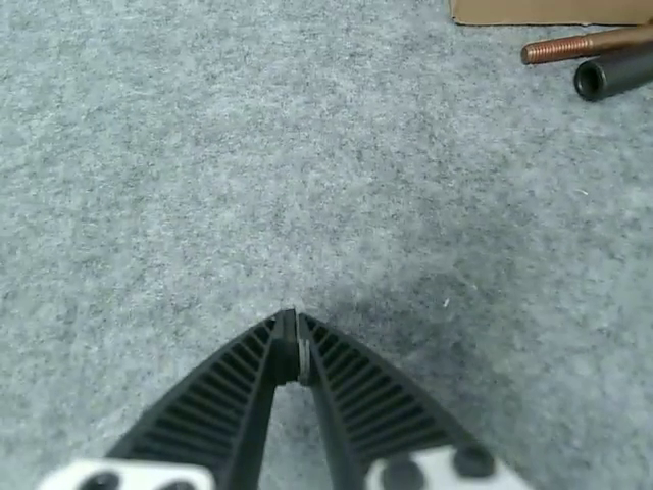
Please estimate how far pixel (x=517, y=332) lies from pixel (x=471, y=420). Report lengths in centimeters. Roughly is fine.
4
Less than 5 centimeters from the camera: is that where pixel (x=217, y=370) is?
No.
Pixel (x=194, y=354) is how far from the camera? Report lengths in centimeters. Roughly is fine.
17
